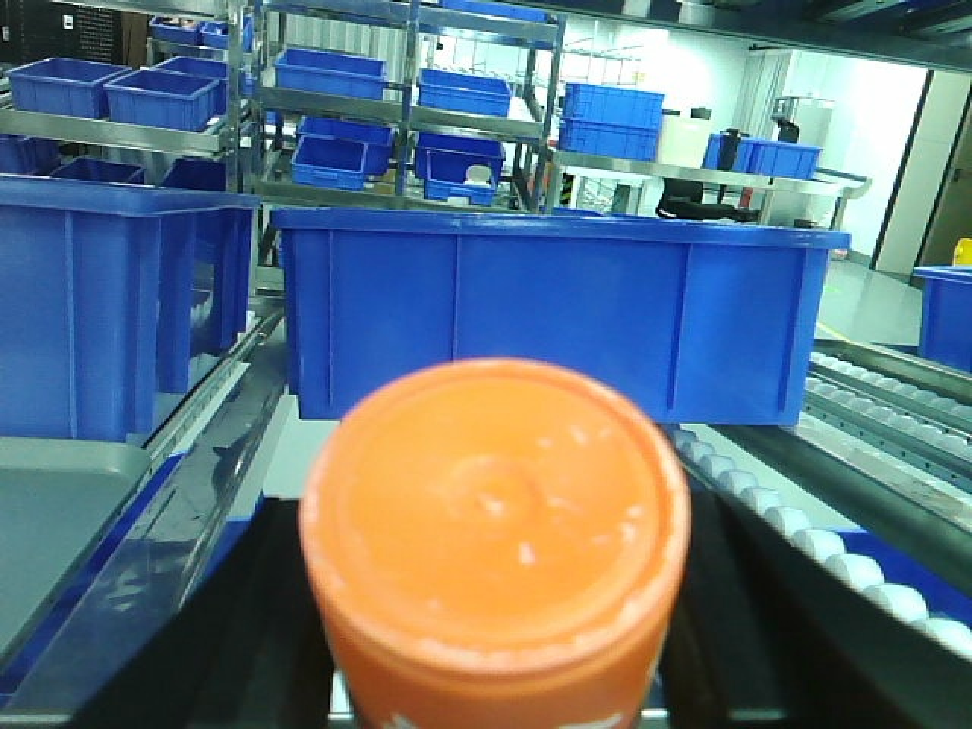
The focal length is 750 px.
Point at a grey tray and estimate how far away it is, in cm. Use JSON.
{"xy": [61, 532], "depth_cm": 37.3}
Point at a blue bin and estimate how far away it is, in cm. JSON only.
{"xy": [562, 319], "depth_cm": 61.0}
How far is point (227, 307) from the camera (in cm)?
77.5
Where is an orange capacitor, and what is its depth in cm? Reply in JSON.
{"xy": [494, 518], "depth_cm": 8.3}
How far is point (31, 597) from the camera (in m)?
0.33
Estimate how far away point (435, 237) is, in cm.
57.6
